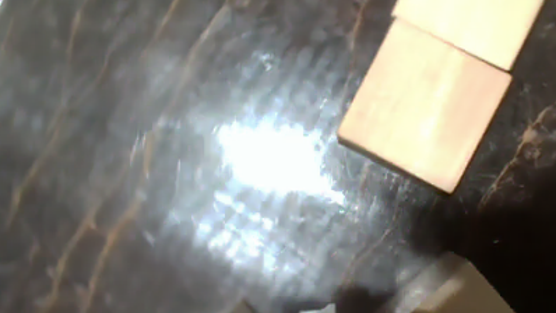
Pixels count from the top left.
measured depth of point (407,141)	23.3cm
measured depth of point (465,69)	23.2cm
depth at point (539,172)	27.4cm
